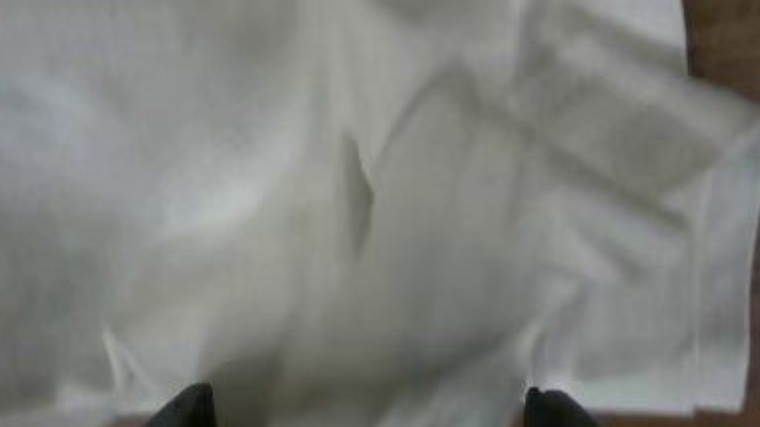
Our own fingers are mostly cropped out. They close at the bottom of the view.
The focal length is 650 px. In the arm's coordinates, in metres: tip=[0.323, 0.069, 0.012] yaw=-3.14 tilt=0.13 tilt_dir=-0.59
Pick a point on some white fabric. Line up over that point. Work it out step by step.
White fabric: pixel (339, 173)
Where the gripper would land: (400, 313)
Gap right in the picture: about -0.011 m
Gap up in the picture: about 0.026 m
Picture right, in the arm's axes = (cos(yaw), sin(yaw)) = (cos(-3.14), sin(-3.14)) = (-1.000, -0.002)
Picture up, in the arm's axes = (-sin(yaw), cos(yaw)) = (0.002, -1.000)
Move = gap right * picture right + gap up * picture up = -0.011 * (-1.000, -0.002) + 0.026 * (0.002, -1.000) = (0.011, -0.026) m
New position = tip + move = (0.323, 0.069) + (0.011, -0.026) = (0.334, 0.043) m
Distance to move = sqrt(0.011^2 + (-0.026)^2) = 0.028 m
Lined up to begin with (within 0.02 m)? 0.028 >= 0.02, so no
